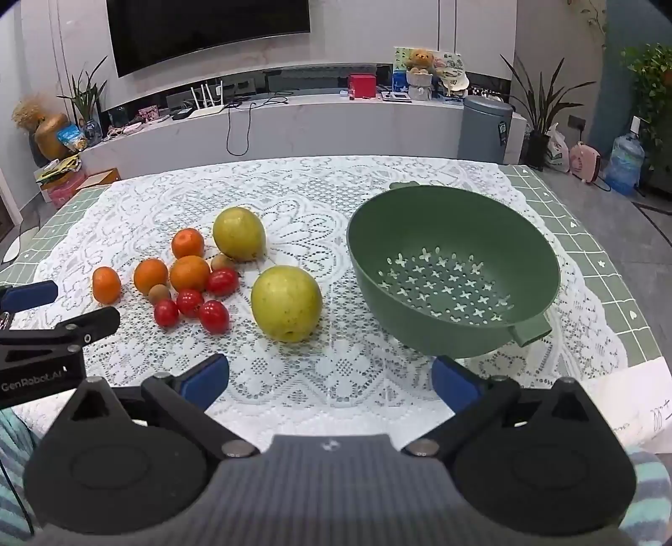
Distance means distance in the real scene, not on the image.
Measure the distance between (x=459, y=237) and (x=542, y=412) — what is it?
0.312 m

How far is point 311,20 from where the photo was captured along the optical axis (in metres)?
1.261

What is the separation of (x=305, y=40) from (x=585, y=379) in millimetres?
1866

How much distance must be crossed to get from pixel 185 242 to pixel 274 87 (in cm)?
167.2

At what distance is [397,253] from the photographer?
0.353m

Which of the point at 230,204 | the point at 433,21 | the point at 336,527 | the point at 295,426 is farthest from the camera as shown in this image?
the point at 433,21

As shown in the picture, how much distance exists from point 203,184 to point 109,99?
194.0 centimetres

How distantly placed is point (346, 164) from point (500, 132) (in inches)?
43.65

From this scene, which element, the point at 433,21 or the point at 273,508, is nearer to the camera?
the point at 273,508

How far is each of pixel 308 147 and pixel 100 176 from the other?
1.393 metres

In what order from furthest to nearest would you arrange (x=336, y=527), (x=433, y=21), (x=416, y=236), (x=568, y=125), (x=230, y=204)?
(x=568, y=125)
(x=433, y=21)
(x=230, y=204)
(x=416, y=236)
(x=336, y=527)

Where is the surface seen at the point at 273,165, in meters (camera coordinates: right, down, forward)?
(-0.114, -0.232, 0.585)

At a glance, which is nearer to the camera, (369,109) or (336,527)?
(336,527)

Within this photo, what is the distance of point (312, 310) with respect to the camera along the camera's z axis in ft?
0.866

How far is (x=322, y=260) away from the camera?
0.371 m

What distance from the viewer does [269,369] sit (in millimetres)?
269

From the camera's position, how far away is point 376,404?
0.241 m

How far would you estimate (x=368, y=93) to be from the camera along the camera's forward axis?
1.463 m

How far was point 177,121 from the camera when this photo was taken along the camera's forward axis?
1466mm

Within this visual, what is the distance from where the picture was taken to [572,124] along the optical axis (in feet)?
4.935

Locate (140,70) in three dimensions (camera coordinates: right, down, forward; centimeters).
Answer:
(-121.2, -135.3, 137.6)

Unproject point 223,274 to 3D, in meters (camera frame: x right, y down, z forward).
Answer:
(-0.116, -0.010, 0.326)

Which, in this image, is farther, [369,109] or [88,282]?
[369,109]
